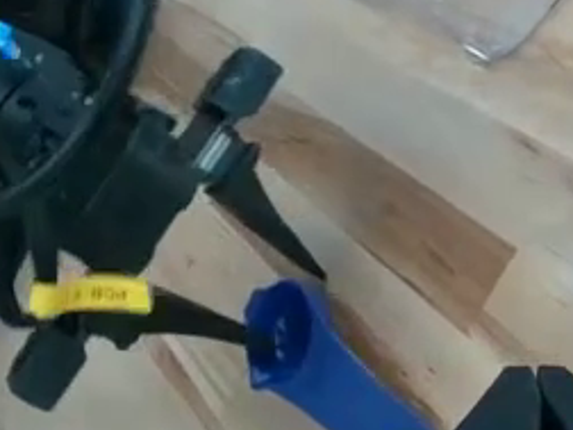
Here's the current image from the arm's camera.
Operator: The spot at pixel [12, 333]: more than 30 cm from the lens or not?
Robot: yes
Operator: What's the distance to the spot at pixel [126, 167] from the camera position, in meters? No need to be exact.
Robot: It's roughly 0.31 m from the lens.
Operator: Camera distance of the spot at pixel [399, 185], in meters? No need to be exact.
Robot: 0.37 m or so.
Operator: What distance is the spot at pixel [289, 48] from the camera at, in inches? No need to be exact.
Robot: Depth: 19 in.
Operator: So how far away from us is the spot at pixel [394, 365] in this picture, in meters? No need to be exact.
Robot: Maybe 0.34 m.
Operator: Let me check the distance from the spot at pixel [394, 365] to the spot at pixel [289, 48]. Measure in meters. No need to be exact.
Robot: The distance is about 0.23 m.
